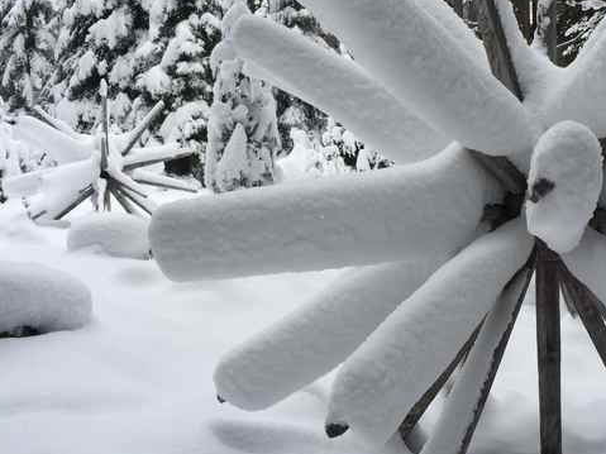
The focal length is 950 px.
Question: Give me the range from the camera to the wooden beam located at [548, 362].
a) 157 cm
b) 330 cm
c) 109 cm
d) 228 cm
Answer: b

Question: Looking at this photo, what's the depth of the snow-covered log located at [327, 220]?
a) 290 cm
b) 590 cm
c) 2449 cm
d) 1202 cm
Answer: a

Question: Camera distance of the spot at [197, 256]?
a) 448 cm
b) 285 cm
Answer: b

